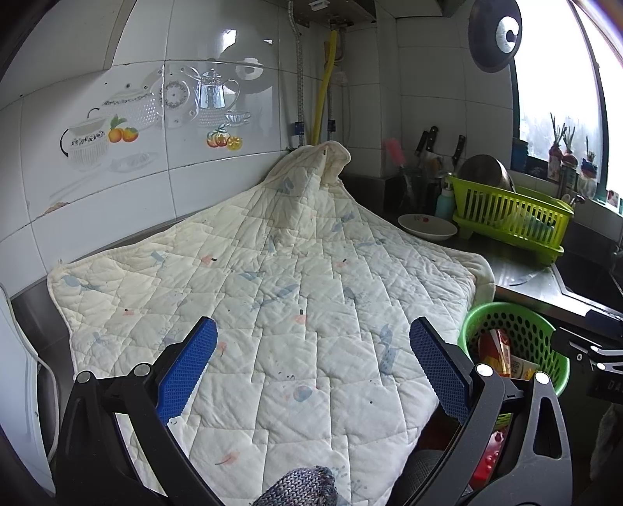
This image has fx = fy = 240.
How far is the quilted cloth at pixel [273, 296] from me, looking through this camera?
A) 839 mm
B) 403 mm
B
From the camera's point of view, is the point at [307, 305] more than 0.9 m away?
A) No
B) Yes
A
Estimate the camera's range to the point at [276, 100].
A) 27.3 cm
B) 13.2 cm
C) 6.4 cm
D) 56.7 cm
D
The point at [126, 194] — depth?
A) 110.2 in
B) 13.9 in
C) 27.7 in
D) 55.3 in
B
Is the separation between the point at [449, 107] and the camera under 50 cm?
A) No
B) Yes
A
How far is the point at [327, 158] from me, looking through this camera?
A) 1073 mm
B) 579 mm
B
